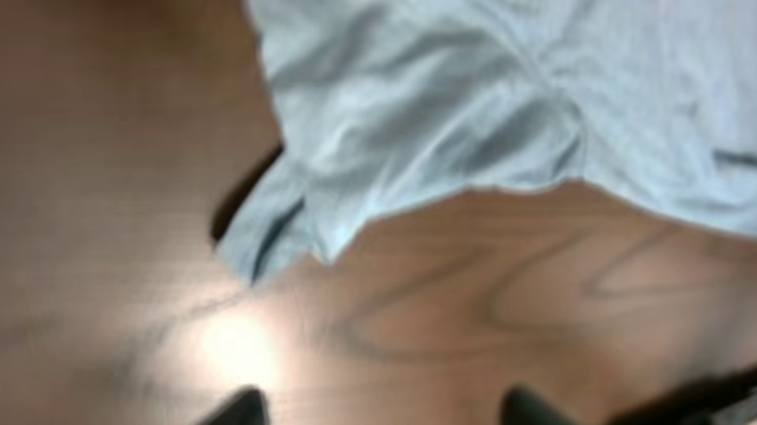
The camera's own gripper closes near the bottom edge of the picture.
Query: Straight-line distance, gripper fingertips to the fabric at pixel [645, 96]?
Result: Distance is 11 inches.
